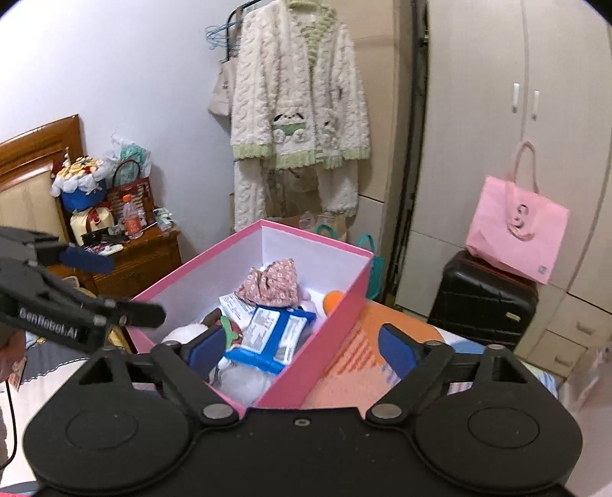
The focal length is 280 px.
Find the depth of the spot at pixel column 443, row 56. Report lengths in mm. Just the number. 674
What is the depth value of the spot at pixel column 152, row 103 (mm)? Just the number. 1035
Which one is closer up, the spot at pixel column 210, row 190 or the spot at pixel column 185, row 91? spot at pixel column 185, row 91
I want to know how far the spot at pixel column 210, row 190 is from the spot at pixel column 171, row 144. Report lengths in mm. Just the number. 354
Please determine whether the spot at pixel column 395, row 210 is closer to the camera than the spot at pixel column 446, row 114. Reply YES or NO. NO.
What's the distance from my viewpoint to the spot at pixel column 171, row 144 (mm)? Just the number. 1208
